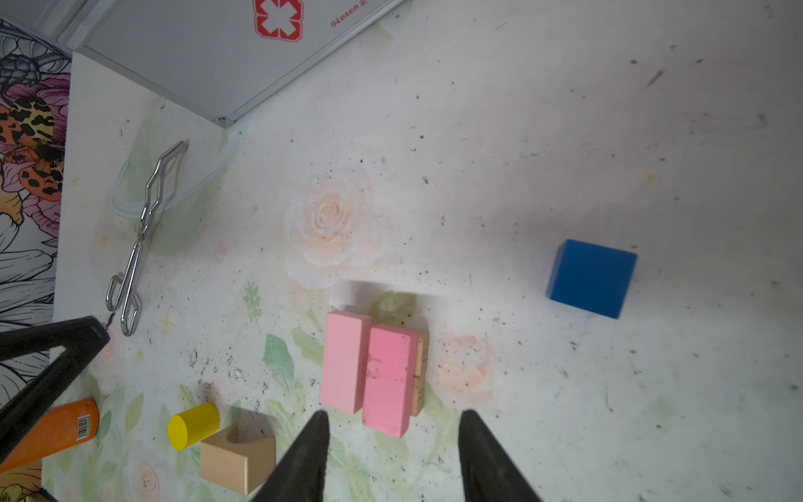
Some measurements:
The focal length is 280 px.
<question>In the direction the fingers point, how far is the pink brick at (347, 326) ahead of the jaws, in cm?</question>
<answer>9.1 cm</answer>
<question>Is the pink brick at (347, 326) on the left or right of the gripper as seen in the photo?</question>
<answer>left</answer>
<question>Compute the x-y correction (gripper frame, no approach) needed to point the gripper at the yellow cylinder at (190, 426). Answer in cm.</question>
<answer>left: 18.6 cm; down: 15.3 cm</answer>
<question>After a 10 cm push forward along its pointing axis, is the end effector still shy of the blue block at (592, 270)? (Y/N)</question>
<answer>N</answer>
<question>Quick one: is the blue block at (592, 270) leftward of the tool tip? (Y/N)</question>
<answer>N</answer>
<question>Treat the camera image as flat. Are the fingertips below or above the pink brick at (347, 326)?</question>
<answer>below</answer>
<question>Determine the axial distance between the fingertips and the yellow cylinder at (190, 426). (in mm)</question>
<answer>110 mm</answer>
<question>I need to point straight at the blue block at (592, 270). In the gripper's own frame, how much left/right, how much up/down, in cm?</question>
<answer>right: 9.7 cm; up: 2.5 cm</answer>
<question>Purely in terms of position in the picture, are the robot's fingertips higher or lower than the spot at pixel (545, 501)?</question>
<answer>higher</answer>
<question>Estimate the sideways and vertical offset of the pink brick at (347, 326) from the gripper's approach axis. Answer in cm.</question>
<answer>left: 2.9 cm; down: 3.3 cm</answer>
